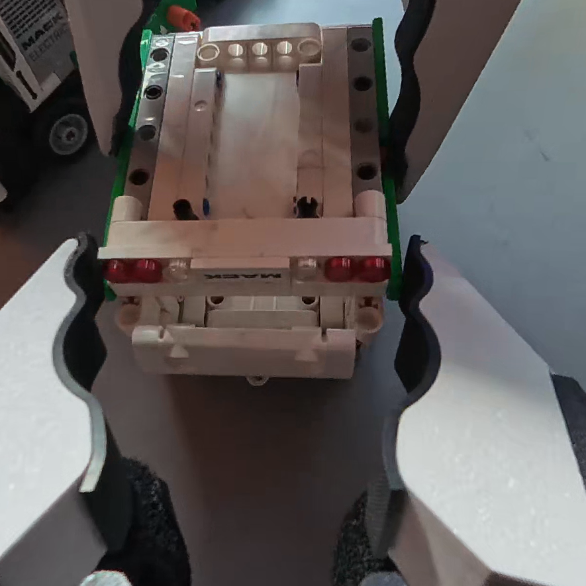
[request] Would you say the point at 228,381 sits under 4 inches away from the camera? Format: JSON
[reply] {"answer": false}
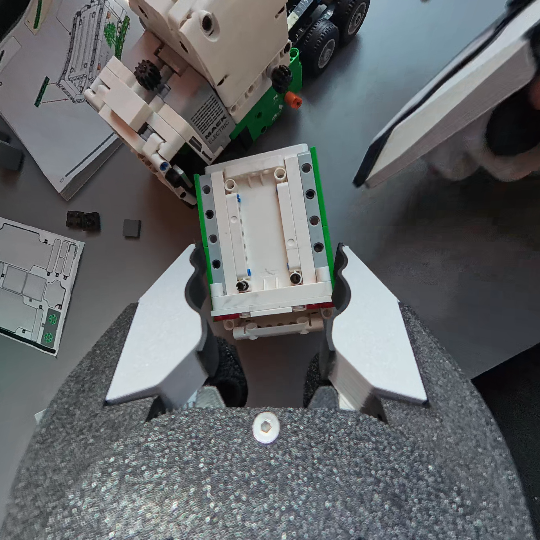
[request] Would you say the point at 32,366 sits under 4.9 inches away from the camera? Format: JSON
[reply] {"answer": false}
